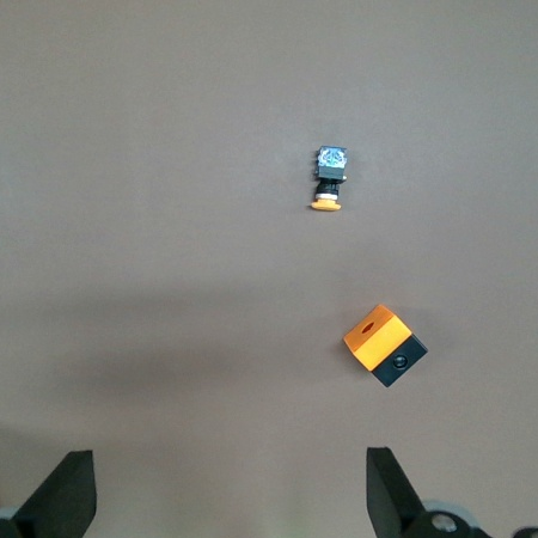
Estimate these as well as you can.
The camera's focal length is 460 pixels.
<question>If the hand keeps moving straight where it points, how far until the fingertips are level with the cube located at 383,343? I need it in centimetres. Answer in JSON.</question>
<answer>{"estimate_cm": 41}</answer>
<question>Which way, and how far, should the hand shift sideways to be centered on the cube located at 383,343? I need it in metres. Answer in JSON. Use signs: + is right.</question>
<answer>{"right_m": 0.17}</answer>
